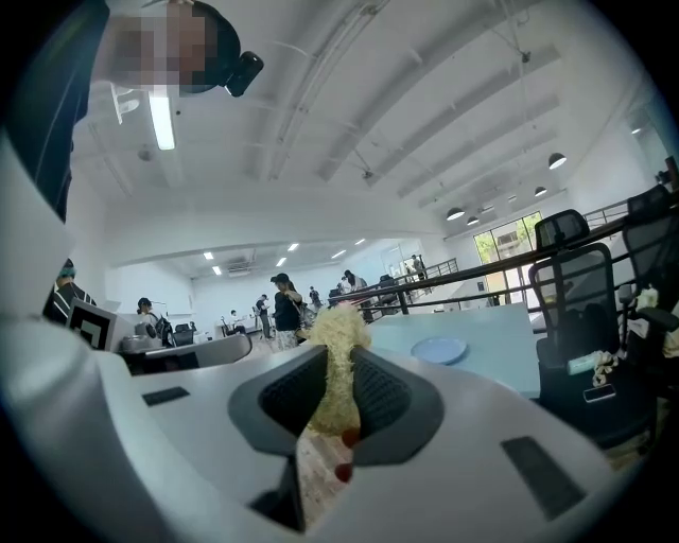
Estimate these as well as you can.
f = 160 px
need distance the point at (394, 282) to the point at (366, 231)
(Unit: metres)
1.674 metres or so.
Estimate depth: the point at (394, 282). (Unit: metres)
Looks like 4.341 metres.
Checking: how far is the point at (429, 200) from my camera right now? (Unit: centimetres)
516.5 centimetres from the camera.
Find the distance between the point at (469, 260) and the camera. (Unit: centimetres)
It's 546.2 centimetres away.
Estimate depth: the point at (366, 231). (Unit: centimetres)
About 382.5 centimetres from the camera.
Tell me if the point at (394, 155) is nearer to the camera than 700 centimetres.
Yep.
